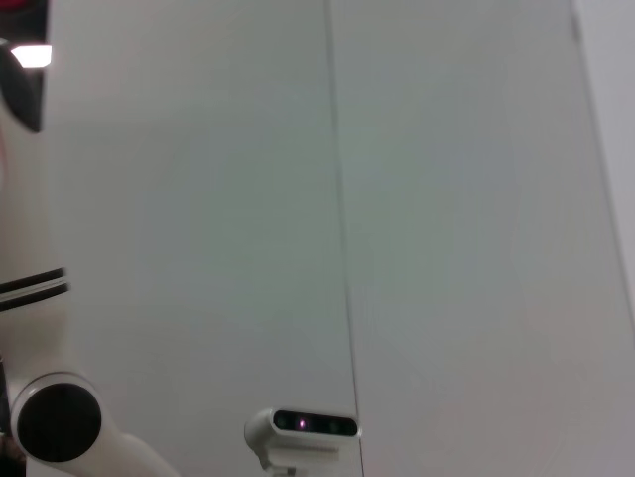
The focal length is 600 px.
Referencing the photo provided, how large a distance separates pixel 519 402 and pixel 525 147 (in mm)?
355

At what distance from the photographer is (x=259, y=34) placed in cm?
83.4

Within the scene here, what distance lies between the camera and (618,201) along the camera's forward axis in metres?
0.860

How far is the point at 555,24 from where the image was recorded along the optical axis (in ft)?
2.999

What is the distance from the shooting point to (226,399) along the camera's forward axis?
752mm

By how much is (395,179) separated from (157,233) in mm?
325

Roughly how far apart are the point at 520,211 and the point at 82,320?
0.596 metres

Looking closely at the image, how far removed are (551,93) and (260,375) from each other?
57.8 centimetres

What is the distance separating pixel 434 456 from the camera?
77.8cm

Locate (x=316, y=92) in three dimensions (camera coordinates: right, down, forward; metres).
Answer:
(-0.011, -0.203, 0.830)

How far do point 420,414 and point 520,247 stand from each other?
26.7 centimetres

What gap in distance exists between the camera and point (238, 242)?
78.5cm

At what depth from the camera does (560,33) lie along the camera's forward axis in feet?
2.992

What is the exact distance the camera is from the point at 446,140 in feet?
2.782

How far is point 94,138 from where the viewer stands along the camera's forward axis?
30.56 inches

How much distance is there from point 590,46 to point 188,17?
584 millimetres

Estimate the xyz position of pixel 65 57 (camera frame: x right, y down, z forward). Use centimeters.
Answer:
(-33.6, -23.8, 79.0)

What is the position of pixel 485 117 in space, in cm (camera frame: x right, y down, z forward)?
(23.1, -17.5, 86.4)
